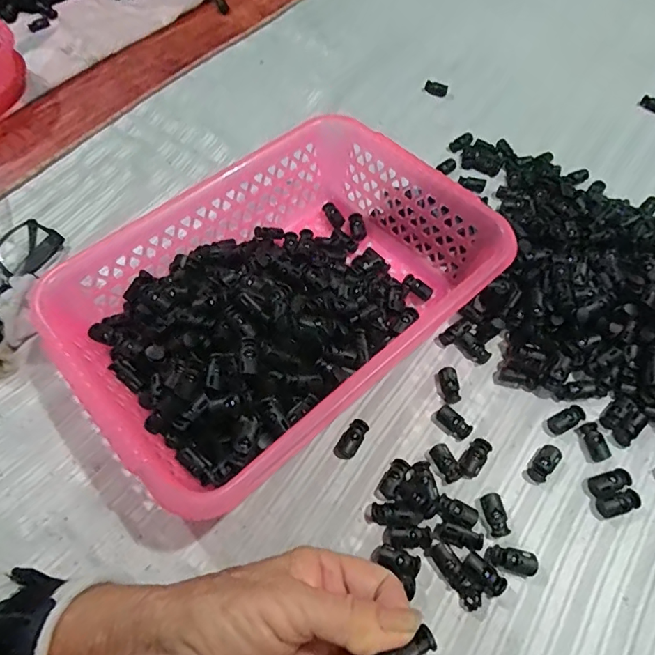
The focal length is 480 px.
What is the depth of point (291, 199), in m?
0.326
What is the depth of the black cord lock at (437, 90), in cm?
56.2
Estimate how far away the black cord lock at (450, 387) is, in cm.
36.6
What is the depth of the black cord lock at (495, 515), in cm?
31.8
